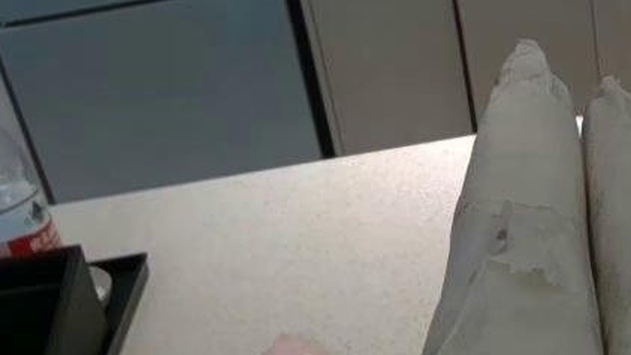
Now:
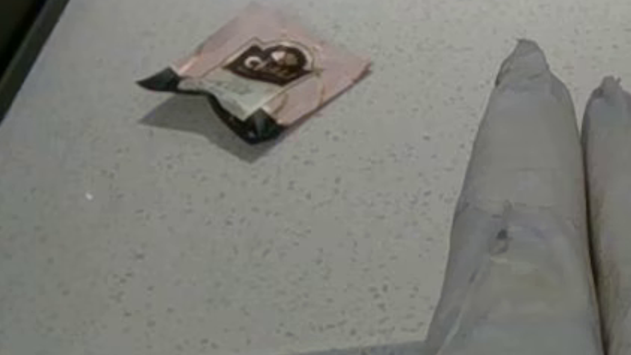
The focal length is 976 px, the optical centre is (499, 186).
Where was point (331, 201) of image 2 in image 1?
out of view
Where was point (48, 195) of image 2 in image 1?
out of view
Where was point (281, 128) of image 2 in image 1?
out of view
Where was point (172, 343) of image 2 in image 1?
out of view
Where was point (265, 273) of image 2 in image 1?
out of view
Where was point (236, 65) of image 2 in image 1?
out of view
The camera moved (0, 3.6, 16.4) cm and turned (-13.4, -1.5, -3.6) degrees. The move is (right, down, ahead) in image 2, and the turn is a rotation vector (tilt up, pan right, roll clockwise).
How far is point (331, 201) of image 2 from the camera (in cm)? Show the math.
Same point in image 1: out of view, so can't triangulate
Estimated depth ≈ 44.8 cm
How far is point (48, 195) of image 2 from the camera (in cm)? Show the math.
Same point in image 1: out of view, so can't triangulate
Estimated depth ≈ 47.1 cm
